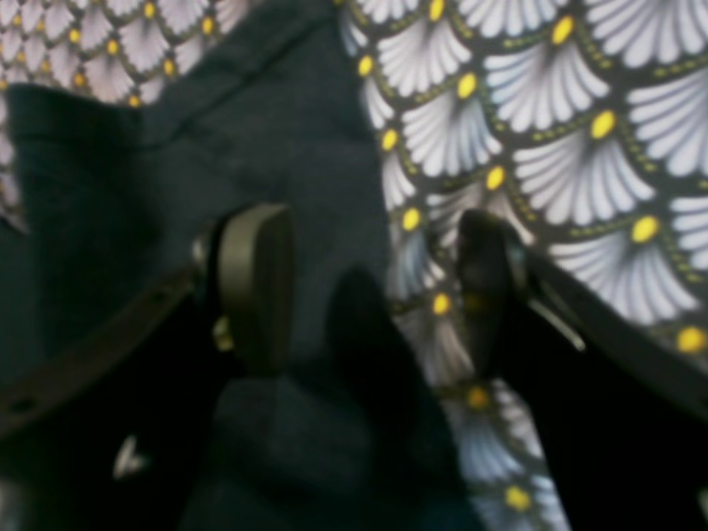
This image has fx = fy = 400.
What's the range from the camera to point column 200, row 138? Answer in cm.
15 cm
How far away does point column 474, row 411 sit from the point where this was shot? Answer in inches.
4 in
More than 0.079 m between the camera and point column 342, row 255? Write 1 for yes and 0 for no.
1
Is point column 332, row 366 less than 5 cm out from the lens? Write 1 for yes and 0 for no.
0
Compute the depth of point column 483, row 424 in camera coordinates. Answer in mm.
104 mm
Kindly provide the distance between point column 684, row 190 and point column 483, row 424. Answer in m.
0.07 m
